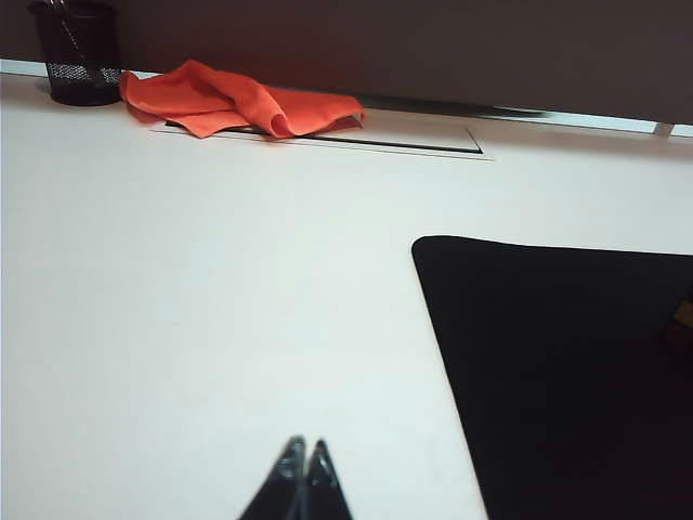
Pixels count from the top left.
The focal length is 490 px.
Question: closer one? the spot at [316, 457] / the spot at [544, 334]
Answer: spot at [316, 457]

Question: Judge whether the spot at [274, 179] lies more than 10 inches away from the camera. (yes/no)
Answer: yes

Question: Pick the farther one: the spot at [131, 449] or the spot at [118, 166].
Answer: spot at [118, 166]

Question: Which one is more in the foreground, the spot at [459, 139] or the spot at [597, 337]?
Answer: spot at [597, 337]

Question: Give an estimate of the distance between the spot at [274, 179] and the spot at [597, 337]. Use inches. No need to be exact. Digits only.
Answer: 12

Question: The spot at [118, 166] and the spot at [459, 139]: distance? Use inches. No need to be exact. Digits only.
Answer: 16

